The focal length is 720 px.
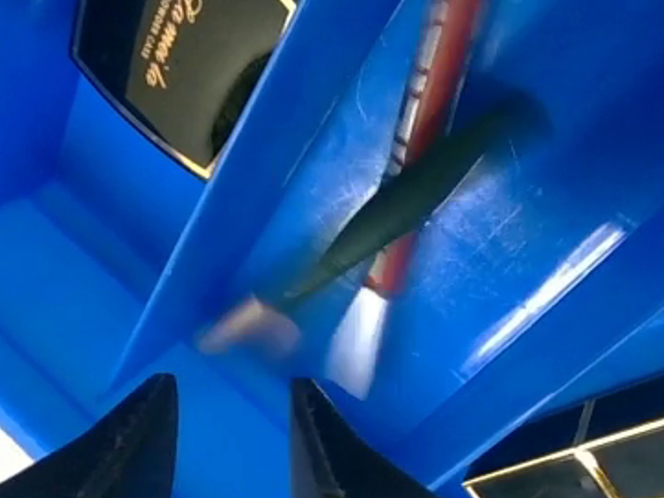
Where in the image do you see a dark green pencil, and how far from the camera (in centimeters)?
(392, 223), 19.7 centimeters

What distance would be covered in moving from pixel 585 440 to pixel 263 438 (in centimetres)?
10.0

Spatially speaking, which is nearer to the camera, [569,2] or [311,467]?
[311,467]

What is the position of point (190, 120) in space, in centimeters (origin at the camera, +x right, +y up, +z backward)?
(-4.0, 3.6, -20.2)

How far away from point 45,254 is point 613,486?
0.188 m

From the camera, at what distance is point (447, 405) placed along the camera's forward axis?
0.714ft

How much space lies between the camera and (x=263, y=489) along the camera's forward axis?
0.221m

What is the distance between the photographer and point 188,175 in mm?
238

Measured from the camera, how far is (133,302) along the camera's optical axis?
246 mm

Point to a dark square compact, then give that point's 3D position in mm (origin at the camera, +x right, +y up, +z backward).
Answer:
[179,21], at (-40, 60, -191)

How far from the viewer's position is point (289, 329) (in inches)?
9.52

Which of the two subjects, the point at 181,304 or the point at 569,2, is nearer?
the point at 569,2

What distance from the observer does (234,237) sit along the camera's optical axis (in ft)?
0.680

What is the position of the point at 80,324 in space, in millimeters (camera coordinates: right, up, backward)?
(-83, -25, -230)

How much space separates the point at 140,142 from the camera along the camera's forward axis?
0.793 feet

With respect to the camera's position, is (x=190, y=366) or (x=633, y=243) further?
(x=190, y=366)

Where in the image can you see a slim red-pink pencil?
(436, 48)

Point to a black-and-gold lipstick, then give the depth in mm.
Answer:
[620,464], 182 mm

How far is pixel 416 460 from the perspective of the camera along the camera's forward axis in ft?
0.672

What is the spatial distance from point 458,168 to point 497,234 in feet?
0.072

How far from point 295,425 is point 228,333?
13.0 centimetres
